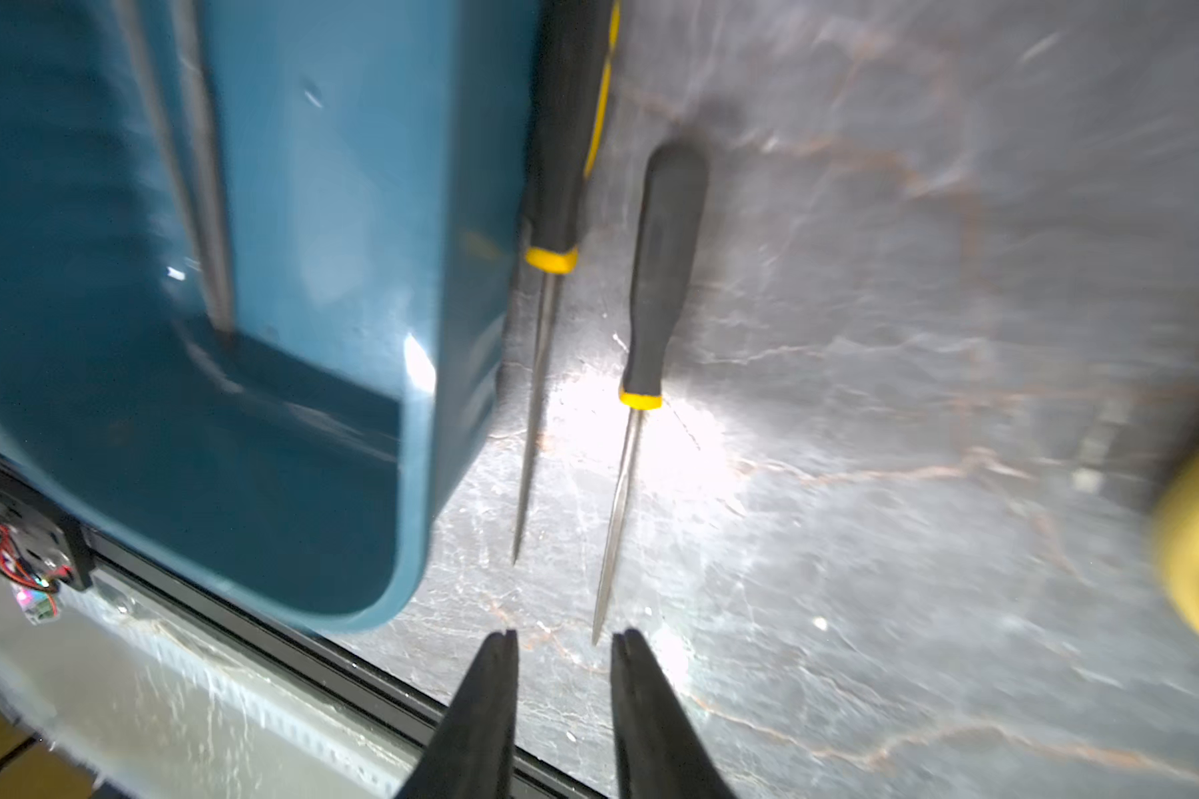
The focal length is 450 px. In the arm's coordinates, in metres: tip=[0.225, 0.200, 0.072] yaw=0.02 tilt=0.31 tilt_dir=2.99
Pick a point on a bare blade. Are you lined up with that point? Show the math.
Bare blade: at (613, 542)
Spot straight below the gripper: (624, 479)
Error right in the picture ≈ -0.003 m
Error up in the picture ≈ -0.026 m
Picture right, in the arm's axes = (cos(yaw), sin(yaw)) = (cos(0.02), sin(0.02)) = (1.000, 0.020)
Picture up, in the arm's axes = (-sin(yaw), cos(yaw)) = (-0.020, 1.000)
Move = error right · picture right + error up · picture up = -0.003 · (1.000, 0.020) + (-0.026) · (-0.020, 1.000) = (-0.002, -0.026) m
Target = tip + move = (0.225, 0.200) + (-0.002, -0.026) = (0.223, 0.174) m
Length of the move = √((-0.002)² + (-0.026)²) = 0.026 m
Lined up (within 0.02 m)? 0.026 ≥ 0.02, so no
